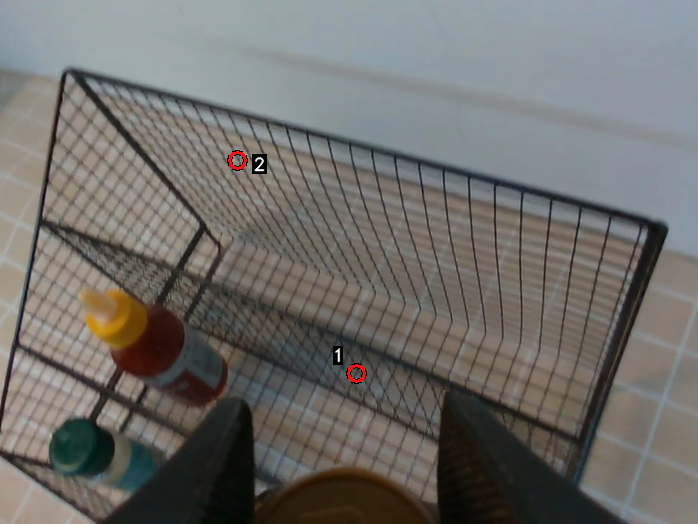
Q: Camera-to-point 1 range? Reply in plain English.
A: It's about 0.547 m away.
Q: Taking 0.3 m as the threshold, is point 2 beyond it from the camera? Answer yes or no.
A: yes
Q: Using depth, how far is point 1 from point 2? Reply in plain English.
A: Somewhere around 0.268 m.
